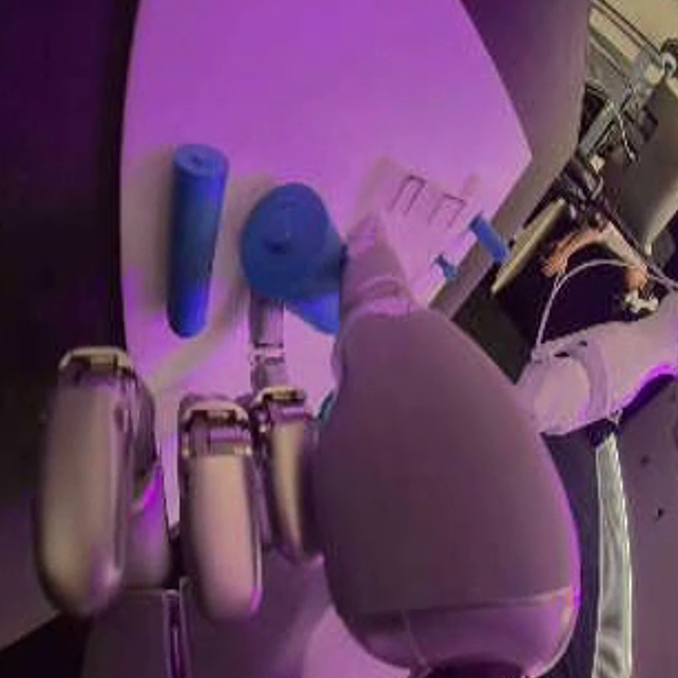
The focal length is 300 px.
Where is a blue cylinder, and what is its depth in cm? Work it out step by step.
Location: (196, 238)
Opposite edges: (186, 338), (202, 148)
Size in pixels = √((202 − 186)² + (338 − 148)²) = 191 px
Real size ≈ 4.9 cm
Distance from the camera = focal length × real size ÷ size in pixels = 300 × 4.9 ÷ 191 = 7.7 cm
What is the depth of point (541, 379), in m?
0.345
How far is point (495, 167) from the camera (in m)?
0.216
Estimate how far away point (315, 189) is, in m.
0.112
